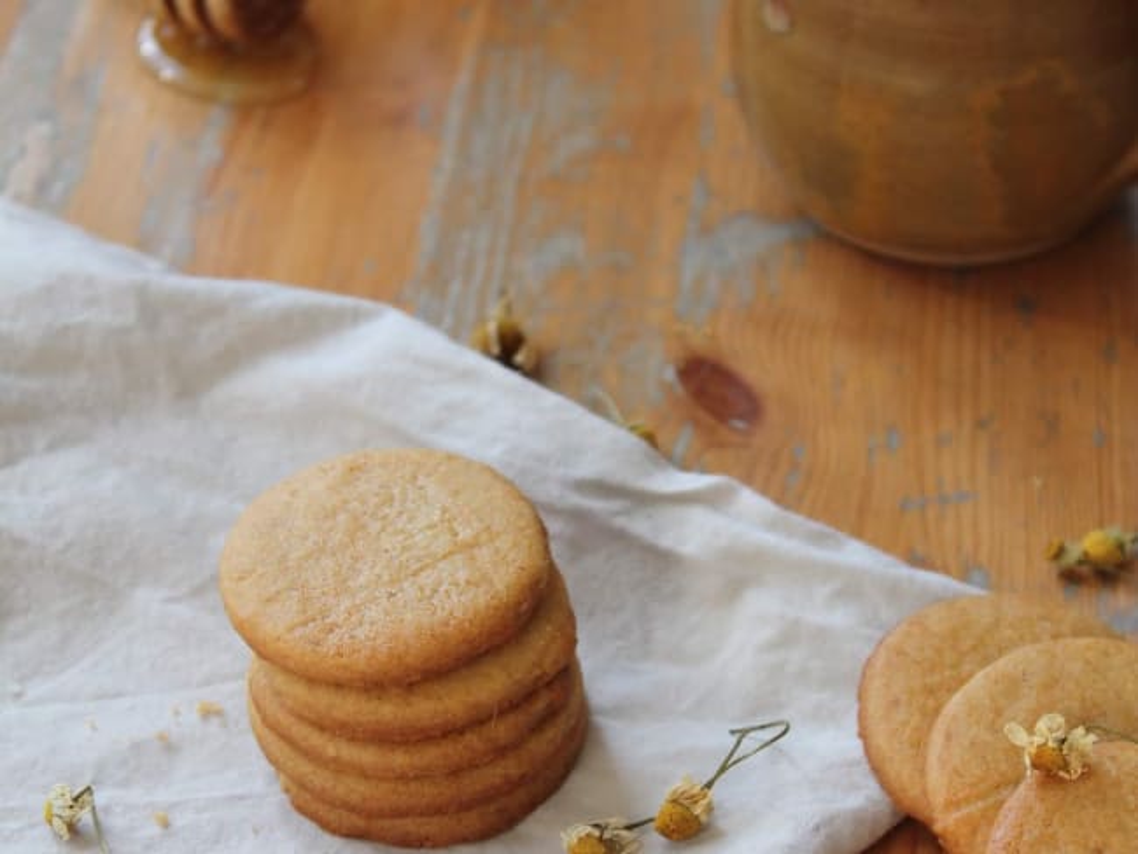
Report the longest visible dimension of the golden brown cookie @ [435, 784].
Roughly 0.053 m.

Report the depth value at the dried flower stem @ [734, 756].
Roughly 0.508 m.

